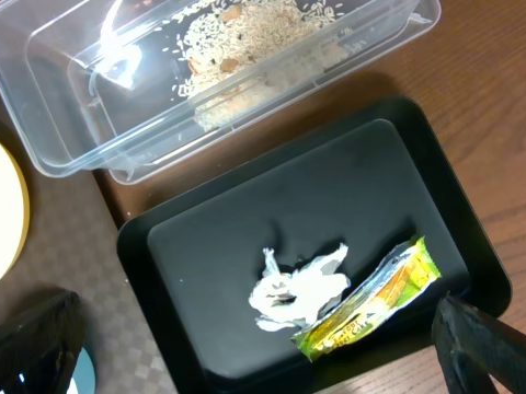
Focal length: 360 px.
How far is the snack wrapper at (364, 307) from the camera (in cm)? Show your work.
Physical size: about 13.2 cm
Edges: (308, 357), (428, 253)
Size in the image = sqrt((428 - 308)^2 + (357 - 253)^2) = 159 px
Distance = focal length * physical size / size in the image = 360 * 13.2 / 159 = 29.9 cm
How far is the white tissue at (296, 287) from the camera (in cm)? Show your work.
Physical size: about 8.1 cm
Edges: (254, 290), (349, 285)
Size in the image = sqrt((349 - 254)^2 + (290 - 285)^2) = 95 px
Distance = focal length * physical size / size in the image = 360 * 8.1 / 95 = 30.7 cm
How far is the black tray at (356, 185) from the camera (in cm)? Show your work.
Physical size: about 27.5 cm
Edges: (154, 334), (465, 197)
Size in the image = sqrt((465 - 154)^2 + (334 - 197)^2) = 340 px
Distance = focal length * physical size / size in the image = 360 * 27.5 / 340 = 29.1 cm
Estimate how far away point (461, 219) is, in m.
0.28
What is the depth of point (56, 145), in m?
0.27
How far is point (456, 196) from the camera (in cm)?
27.3
